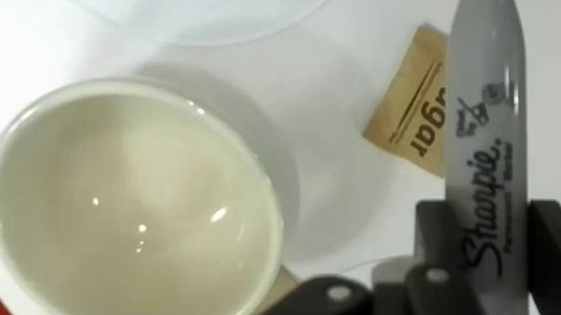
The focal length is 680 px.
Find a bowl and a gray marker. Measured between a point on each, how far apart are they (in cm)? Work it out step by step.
Bowl: at (136, 214), depth ≈ 34.8 cm
Gray marker: at (487, 54), depth ≈ 16.8 cm
Gap in the image plane ≈ 15.5 cm
Depth gap = 34.8 − 16.8 = 18.0 cm
Straight-line distance = √(gap in the image plane² + depth gap²) = √(15.5² + 18.0²) = 23.8 cm
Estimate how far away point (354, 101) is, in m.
0.33
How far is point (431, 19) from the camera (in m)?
0.31
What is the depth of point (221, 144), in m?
0.33
